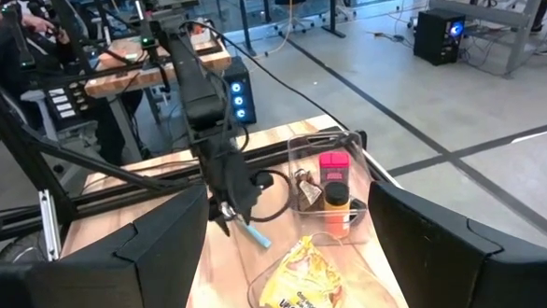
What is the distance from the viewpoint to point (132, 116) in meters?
1.796

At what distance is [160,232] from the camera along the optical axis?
7.1 centimetres

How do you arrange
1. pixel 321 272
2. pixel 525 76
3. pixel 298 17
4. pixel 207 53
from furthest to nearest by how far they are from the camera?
pixel 298 17
pixel 525 76
pixel 207 53
pixel 321 272

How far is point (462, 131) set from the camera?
91.32 inches

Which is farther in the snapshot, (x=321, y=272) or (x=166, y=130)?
(x=166, y=130)

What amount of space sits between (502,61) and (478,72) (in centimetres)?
29.6

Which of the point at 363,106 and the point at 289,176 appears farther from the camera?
the point at 363,106

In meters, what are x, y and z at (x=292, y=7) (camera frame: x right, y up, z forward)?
(0.301, 2.325, 4.759)

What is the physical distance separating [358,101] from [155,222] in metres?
2.987

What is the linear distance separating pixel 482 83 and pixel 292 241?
3128 mm

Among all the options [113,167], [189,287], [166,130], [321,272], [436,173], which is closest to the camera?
[189,287]

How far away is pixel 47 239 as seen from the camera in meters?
0.643

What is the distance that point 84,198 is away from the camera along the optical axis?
0.762 meters

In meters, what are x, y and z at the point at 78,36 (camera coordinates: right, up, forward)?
(-0.985, 0.593, 1.495)

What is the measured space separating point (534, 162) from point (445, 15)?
191.7 cm

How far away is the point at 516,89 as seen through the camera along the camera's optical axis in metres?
2.748

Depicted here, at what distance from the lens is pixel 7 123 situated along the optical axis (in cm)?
56.3

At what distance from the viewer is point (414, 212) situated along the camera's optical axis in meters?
0.083

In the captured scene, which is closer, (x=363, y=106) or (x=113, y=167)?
(x=113, y=167)

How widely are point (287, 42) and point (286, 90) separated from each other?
185.1cm

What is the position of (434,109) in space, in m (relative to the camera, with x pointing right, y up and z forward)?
(1.377, 0.381, 2.615)

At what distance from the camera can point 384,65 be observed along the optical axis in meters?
3.525

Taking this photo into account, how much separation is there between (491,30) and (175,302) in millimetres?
4018
